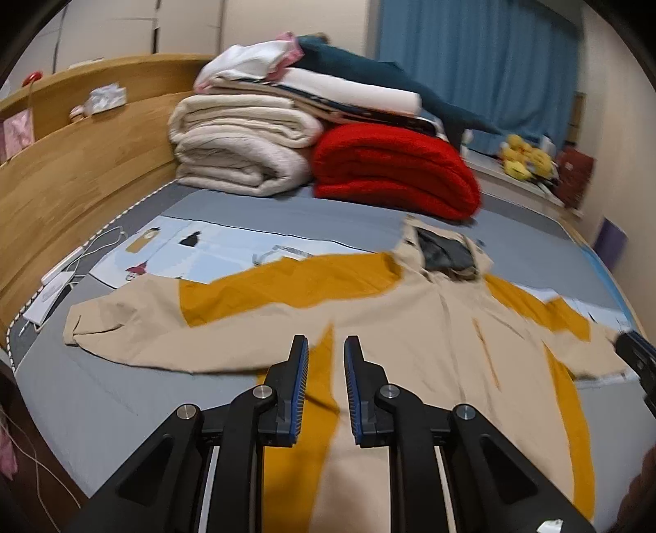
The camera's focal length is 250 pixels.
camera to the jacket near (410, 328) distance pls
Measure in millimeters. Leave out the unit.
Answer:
397
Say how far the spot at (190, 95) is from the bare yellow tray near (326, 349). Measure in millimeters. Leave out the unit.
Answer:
not found
